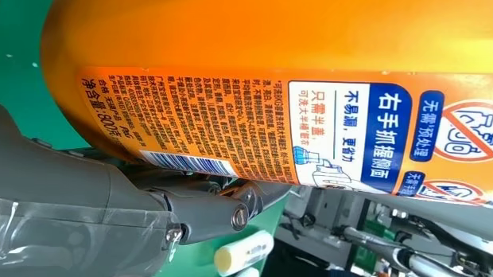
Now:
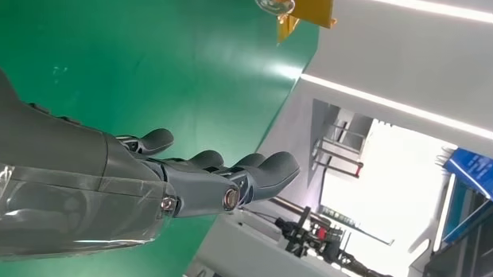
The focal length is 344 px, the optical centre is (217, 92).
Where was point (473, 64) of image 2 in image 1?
out of view
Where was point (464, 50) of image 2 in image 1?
out of view
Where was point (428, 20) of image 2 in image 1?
out of view
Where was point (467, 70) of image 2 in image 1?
out of view
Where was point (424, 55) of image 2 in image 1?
out of view
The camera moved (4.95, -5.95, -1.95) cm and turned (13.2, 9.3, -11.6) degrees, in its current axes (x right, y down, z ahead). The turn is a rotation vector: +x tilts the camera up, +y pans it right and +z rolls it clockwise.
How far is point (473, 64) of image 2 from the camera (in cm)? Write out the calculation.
Same point in image 1: out of view, so can't triangulate
Depth ~ 115.9 cm
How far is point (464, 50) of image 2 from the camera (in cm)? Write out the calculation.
Same point in image 1: out of view, so can't triangulate
Depth ~ 114.5 cm
